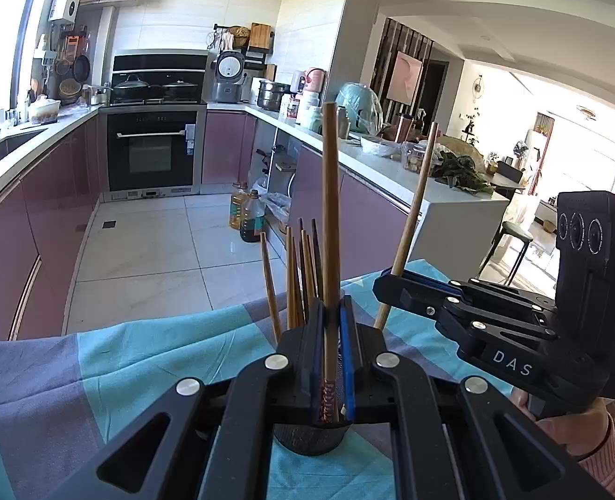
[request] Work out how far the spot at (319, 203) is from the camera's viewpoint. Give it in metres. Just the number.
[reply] 1.37
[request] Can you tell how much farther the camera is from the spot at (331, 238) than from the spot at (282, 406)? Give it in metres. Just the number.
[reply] 0.05
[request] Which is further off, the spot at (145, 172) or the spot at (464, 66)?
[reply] spot at (464, 66)
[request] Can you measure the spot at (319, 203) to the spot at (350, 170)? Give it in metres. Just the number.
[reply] 0.31
